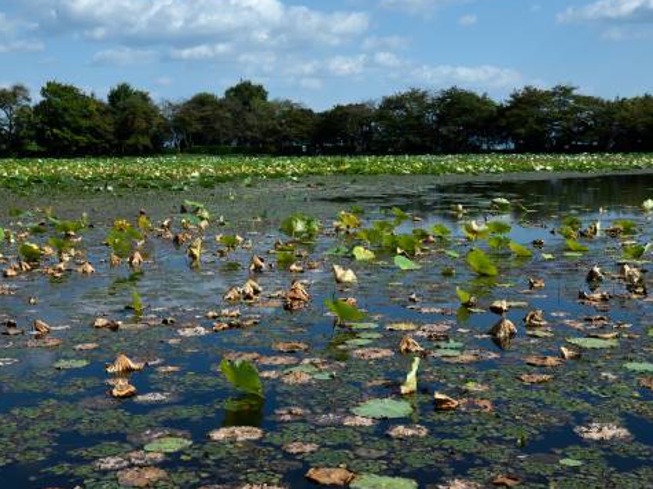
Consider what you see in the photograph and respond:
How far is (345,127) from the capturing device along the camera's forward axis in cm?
7273

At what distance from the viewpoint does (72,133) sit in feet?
234

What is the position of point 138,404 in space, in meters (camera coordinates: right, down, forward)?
(-0.86, 0.72, 3.48)

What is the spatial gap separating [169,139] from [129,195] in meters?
64.2

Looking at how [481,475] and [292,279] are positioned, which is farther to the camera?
[292,279]

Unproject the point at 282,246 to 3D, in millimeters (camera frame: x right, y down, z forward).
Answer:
(-450, 9, 7637)

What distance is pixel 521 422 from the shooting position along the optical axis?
3.22 m

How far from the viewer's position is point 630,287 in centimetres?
600

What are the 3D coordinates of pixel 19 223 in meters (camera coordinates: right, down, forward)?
(-4.42, -0.32, 10.80)

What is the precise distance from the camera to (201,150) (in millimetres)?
77949

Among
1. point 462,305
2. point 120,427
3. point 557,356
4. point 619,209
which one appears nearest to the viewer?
point 120,427

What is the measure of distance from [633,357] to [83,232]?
24.7 feet

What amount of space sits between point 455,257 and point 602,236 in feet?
8.66

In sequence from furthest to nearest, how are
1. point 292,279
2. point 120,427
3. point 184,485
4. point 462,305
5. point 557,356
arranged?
point 292,279
point 462,305
point 557,356
point 120,427
point 184,485

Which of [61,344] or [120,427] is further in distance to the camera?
[61,344]

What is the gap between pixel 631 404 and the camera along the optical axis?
3422 millimetres

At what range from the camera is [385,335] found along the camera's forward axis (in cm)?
470

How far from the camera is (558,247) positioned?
8475mm

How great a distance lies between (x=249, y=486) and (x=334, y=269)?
3.86 m

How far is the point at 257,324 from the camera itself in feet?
16.4

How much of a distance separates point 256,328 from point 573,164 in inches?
1226

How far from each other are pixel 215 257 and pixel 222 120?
231 feet

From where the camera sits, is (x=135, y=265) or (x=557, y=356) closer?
(x=557, y=356)
